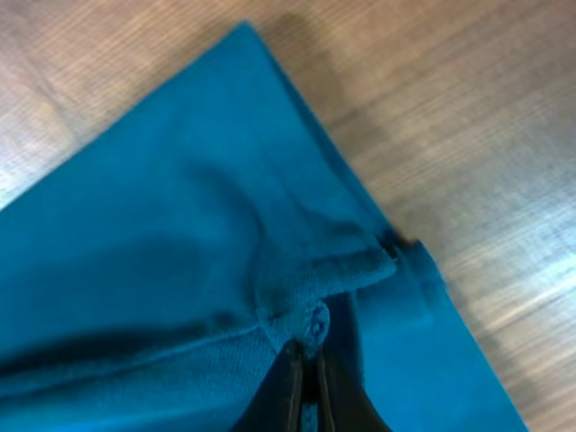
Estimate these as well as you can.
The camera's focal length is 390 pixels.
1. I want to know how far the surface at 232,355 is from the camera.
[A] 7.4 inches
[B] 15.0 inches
[A]
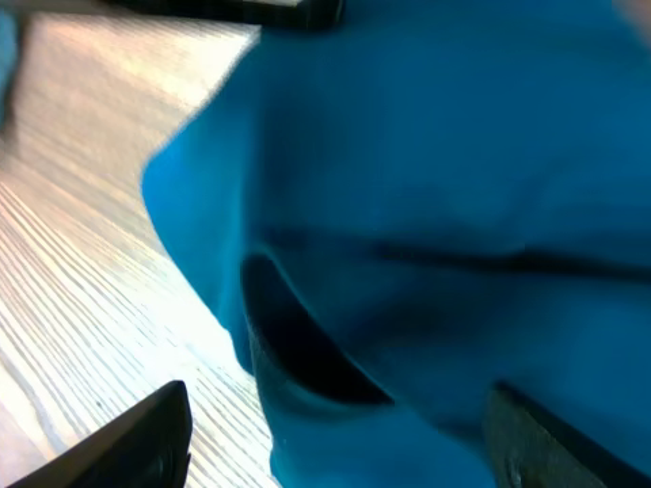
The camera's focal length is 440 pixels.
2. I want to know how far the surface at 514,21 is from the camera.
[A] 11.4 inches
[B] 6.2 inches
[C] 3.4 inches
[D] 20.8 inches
[B]
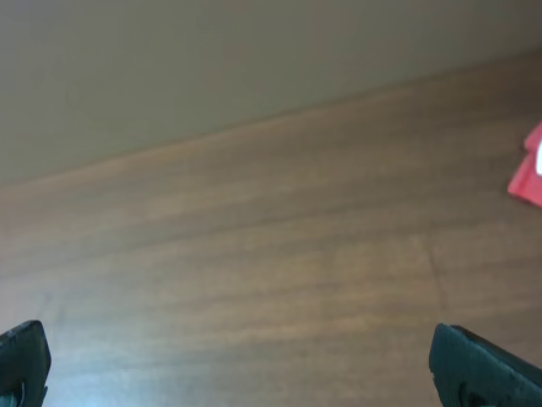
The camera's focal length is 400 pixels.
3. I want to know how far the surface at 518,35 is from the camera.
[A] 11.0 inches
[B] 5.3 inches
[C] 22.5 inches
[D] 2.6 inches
[C]
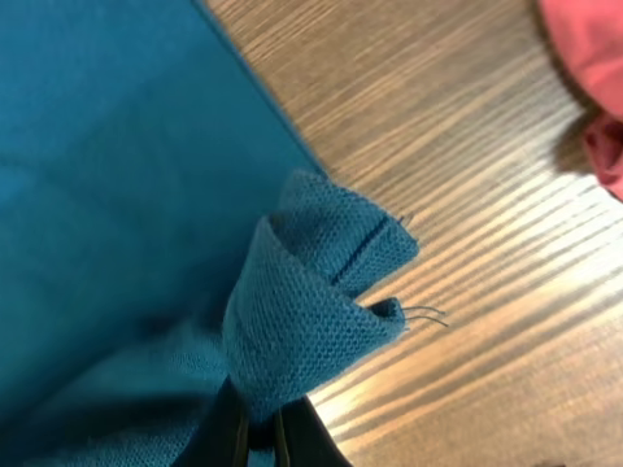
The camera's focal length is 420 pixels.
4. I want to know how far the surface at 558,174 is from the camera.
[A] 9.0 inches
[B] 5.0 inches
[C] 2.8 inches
[A]
